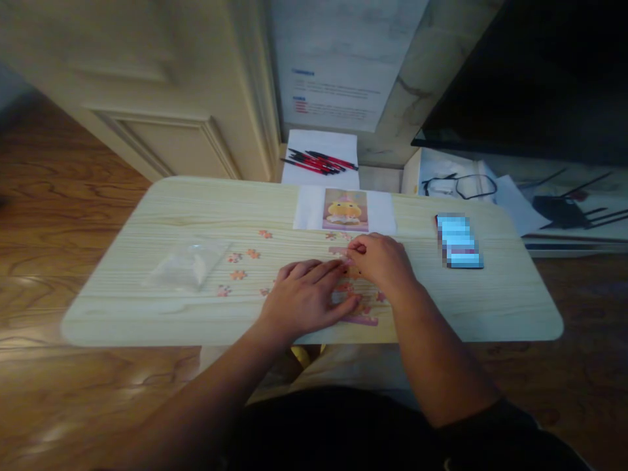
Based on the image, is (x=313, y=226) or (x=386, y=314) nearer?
(x=386, y=314)

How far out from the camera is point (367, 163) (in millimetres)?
801

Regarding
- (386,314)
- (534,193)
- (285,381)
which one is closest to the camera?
(386,314)

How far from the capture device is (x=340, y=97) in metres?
0.57

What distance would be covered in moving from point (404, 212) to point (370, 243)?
194mm

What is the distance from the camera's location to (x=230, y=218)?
1.348 feet

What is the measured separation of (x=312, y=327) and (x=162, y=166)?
1.00 m

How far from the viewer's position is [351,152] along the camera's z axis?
613 mm

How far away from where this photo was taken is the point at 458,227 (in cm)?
42.4

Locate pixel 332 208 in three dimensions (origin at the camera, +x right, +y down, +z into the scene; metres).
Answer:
(0.042, -0.075, 0.436)

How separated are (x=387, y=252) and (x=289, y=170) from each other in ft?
1.41

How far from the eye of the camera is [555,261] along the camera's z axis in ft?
3.54

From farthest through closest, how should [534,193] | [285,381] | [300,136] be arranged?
[534,193] > [300,136] > [285,381]

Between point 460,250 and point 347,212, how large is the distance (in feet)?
0.81

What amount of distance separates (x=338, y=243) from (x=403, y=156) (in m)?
0.65

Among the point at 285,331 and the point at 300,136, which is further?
the point at 300,136

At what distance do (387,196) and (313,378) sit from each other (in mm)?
513

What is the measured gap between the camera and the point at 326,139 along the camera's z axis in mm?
632

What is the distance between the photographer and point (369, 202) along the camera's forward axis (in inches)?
17.75

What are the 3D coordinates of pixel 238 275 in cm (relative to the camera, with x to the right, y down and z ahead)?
(-12.2, 8.8, 35.8)

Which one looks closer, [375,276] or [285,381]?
[375,276]

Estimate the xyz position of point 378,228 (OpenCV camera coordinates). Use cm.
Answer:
(13.5, -2.1, 41.7)

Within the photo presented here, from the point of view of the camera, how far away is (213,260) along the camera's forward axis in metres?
0.37
